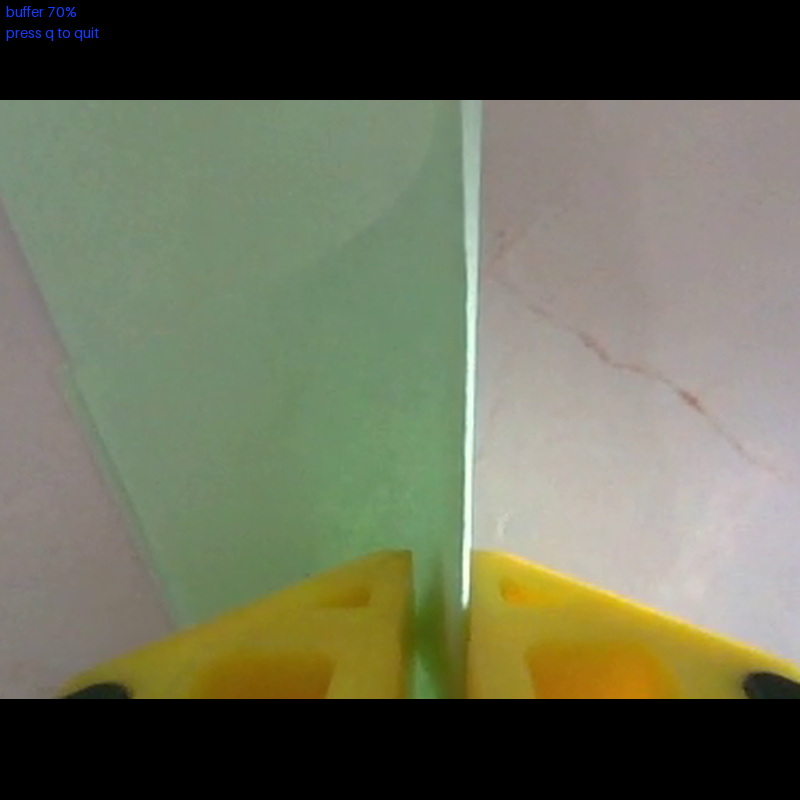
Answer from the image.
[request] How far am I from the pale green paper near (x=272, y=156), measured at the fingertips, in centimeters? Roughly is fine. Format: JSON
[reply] {"value_cm": 6}
